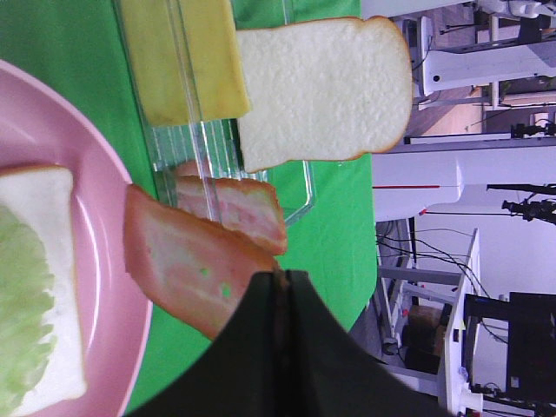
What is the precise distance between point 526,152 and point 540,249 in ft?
5.495

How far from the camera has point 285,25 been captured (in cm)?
31.2

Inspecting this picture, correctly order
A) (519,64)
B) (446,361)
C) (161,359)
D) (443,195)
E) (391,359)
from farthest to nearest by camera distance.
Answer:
1. (391,359)
2. (519,64)
3. (443,195)
4. (446,361)
5. (161,359)

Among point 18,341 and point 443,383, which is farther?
point 443,383

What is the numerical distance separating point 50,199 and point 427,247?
317.0cm

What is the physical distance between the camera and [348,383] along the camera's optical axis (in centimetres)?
6.7

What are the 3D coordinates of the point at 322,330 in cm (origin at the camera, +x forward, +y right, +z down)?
(8.6, 0.9, 2.8)

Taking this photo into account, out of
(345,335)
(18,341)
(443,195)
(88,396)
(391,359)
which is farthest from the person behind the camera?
(391,359)

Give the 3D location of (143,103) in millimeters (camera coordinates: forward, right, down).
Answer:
(258, -79, -51)

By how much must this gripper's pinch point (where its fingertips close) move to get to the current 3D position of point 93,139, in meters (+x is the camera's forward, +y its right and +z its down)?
(0.075, -0.083, -0.054)

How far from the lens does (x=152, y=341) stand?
0.882 ft

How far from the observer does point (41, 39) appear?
0.683 feet

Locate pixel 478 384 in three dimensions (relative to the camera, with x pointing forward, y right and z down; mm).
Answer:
(1767, 824, 796)

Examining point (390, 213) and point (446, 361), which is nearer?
point (446, 361)

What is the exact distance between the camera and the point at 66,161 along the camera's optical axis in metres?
0.197

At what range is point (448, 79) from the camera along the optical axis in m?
2.577

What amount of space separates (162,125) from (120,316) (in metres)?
0.111

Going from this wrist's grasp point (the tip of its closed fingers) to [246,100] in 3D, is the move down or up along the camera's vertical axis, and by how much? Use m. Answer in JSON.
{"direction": "up", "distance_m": 0.077}

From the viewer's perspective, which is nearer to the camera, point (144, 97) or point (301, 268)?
point (144, 97)

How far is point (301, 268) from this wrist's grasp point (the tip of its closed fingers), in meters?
0.335

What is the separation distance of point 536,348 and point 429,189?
0.740 m

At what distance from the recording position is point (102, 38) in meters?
0.238

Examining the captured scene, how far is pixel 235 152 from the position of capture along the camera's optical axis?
1.119 ft

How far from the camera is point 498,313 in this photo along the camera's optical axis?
175.5 cm

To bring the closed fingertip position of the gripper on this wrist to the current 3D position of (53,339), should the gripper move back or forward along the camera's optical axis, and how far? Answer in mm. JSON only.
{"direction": "forward", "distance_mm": 61}

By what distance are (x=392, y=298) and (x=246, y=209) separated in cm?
291.4

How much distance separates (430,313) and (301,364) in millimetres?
3545
